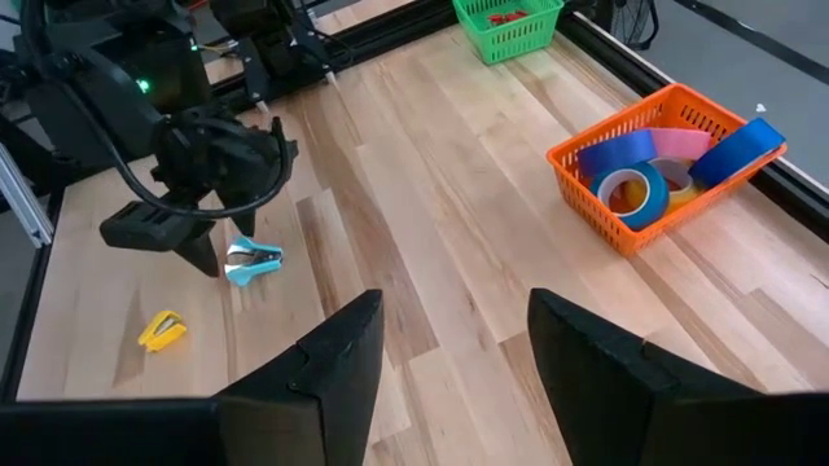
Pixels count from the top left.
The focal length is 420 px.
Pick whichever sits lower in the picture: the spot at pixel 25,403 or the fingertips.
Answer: In the picture, the spot at pixel 25,403 appears lower than the fingertips.
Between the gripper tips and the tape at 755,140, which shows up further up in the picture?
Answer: The tape at 755,140 is further up in the picture.
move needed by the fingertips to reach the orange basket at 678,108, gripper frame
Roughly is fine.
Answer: Right: 23 centimeters, then up: 3 centimeters, then forward: 32 centimeters.
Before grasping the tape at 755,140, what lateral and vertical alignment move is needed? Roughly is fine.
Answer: Right: 24 centimeters, then up: 1 centimeter.
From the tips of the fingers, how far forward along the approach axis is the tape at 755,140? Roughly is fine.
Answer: Roughly 22 centimeters.
